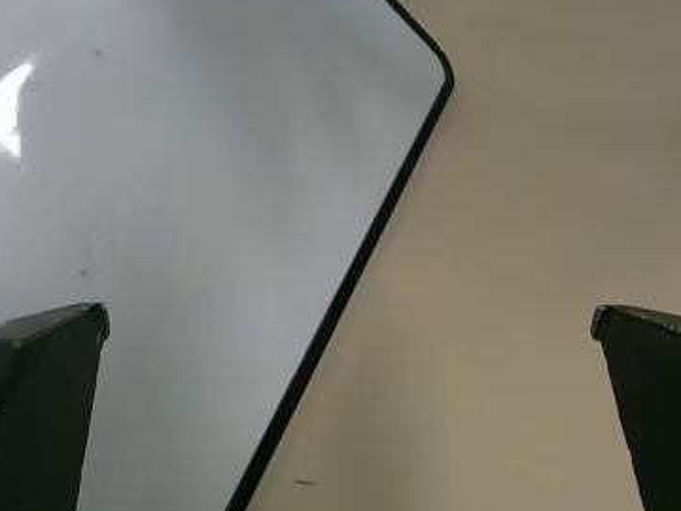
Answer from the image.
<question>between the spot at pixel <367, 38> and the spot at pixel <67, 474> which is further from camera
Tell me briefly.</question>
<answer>I'd go with the spot at pixel <367, 38>.</answer>
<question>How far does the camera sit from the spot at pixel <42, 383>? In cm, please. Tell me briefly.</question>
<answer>I'd say 7.7 cm.</answer>
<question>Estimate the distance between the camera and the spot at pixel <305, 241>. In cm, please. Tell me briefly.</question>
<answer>Roughly 21.0 cm from the viewpoint.</answer>
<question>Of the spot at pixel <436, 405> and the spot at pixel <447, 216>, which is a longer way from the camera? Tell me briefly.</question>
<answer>The farther one is the spot at pixel <447, 216>.</answer>
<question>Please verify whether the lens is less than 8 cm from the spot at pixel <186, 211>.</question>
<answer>no</answer>
